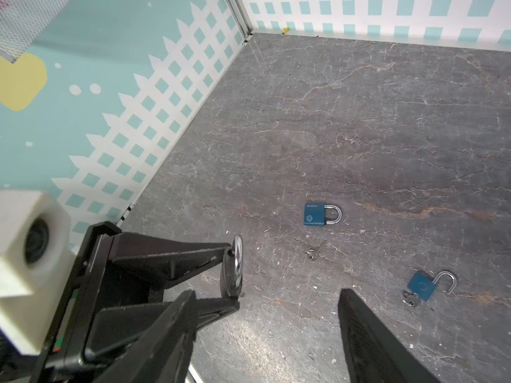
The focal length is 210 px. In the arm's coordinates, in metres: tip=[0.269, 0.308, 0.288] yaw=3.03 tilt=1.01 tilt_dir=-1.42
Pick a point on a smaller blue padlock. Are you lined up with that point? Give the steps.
Smaller blue padlock: at (421, 286)
Going straight down, the gripper lands at: (335, 304)
Offset right in the picture ≈ 0.115 m
Offset up in the picture ≈ 0.019 m
Picture right, in the arm's axes = (cos(yaw), sin(yaw)) = (cos(3.03), sin(3.03)) = (-0.994, 0.111)
Picture up, in the arm's axes = (-sin(yaw), cos(yaw)) = (-0.111, -0.994)
Move = offset right × picture right + offset up × picture up = 0.115 × (-0.994, 0.111) + 0.019 × (-0.111, -0.994) = (-0.116, -0.006) m
Target = tip + move = (0.269, 0.308) + (-0.116, -0.006) = (0.153, 0.302) m
Distance to move = √((-0.116)² + (-0.006)²) = 0.116 m
Lined up (within 0.02 m)? 0.116 ≥ 0.02, so no
